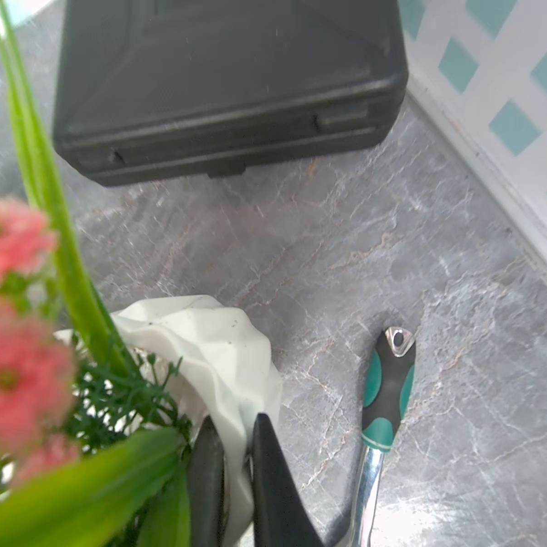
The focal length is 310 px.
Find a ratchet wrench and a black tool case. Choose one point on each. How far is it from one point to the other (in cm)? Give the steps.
Ratchet wrench: at (384, 392), depth ~ 17.3 cm
Black tool case: at (226, 85), depth ~ 18.5 cm
Offset across the image ~ 19.1 cm
Depth offset = 18.5 - 17.3 = 1.2 cm
Total distance = sqrt(offset across the image**2 + depth offset**2) = sqrt(19.1**2 + 1.2**2) = 19.1 cm
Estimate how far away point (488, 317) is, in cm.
18.4
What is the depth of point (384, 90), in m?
0.17
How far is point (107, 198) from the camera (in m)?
0.27
